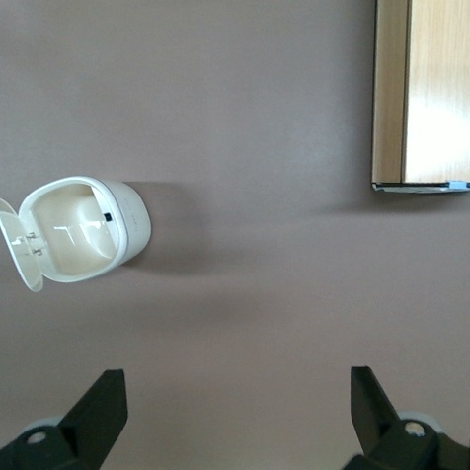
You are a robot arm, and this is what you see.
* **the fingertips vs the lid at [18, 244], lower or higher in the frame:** lower
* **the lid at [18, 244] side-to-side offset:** 28.0 cm left
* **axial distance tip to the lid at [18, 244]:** 28.5 cm
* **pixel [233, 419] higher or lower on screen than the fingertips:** lower
